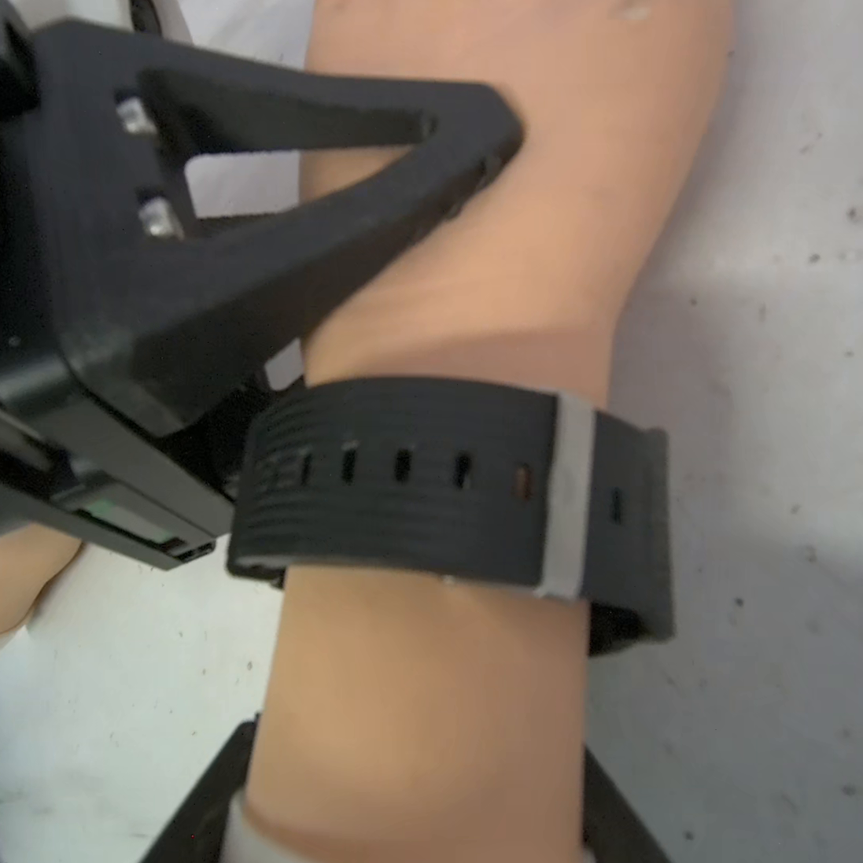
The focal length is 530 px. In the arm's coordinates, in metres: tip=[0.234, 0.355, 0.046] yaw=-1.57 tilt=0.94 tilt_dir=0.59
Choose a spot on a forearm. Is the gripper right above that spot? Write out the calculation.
Forearm: pixel (425, 678)
Going straight down, the gripper lands at: (480, 720)
Gap right in the picture ≈ 0.024 m (measured parallel to the ground, though from here the point appears left of the landing spot)
Gap up in the picture ≈ 0.015 m
Picture right, in the arm's axes = (cos(yaw), sin(yaw)) = (cos(-1.57), sin(-1.57)) = (0.001, -1.000)
Picture up, in the arm's axes = (-sin(yaw), cos(yaw)) = (1.000, 0.001)
Move = gap right × picture right + gap up × picture up = 0.024 × (0.001, -1.000) + 0.015 × (1.000, 0.001) = (0.015, -0.024) m
New position = tip + move = (0.234, 0.355) + (0.015, -0.024) = (0.249, 0.331) m
Distance to move = √(0.015² + (-0.024)²) = 0.028 m
Lined up (within 0.02 m)? 0.028 ≥ 0.02, so no
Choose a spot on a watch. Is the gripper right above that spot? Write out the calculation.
Watch: pixel (451, 482)
Going straight down, the gripper lands at: (480, 720)
Gap right in the picture ≈ 0.030 m (measured parallel to the ground, though from here the point appears left of the landing spot)
Gap up in the picture ≈ 0.036 m
Picture right, in the arm's axes = (cos(yaw), sin(yaw)) = (cos(-1.57), sin(-1.57)) = (0.001, -1.000)
Picture up, in the arm's axes = (-sin(yaw), cos(yaw)) = (1.000, 0.001)
Move = gap right × picture right + gap up × picture up = 0.030 × (0.001, -1.000) + 0.036 × (1.000, 0.001) = (0.036, -0.030) m
New position = tip + move = (0.234, 0.355) + (0.036, -0.030) = (0.270, 0.325) m
Distance to move = √(0.036² + (-0.030)²) = 0.047 m
Lined up (within 0.02 m)? 0.047 ≥ 0.02, so no
